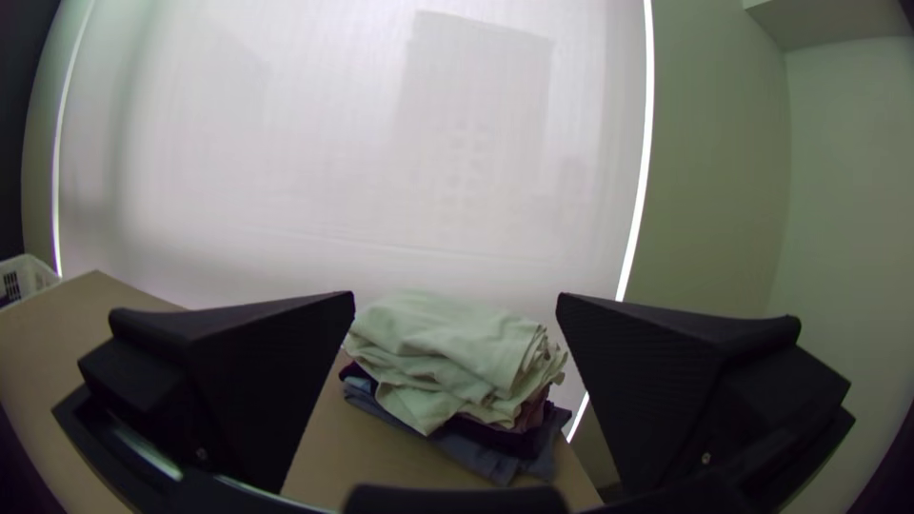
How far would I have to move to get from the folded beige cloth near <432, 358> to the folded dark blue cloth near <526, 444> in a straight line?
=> 17.4 centimetres
